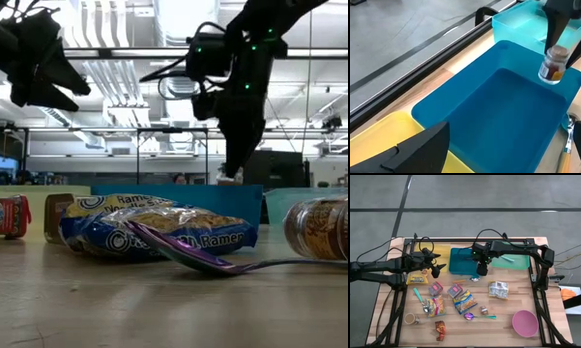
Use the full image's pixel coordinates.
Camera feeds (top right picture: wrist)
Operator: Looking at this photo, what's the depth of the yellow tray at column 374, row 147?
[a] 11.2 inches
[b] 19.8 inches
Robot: a
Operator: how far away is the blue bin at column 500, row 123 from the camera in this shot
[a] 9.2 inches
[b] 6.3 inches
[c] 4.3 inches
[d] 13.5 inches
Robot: d
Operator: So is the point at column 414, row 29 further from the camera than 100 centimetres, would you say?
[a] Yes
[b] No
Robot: a
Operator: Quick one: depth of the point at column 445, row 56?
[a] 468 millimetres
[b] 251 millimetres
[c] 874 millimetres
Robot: a
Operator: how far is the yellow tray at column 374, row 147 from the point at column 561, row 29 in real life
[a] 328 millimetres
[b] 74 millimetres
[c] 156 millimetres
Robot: a
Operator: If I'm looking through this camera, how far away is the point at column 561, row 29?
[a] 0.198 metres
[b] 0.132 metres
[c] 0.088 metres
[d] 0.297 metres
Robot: d
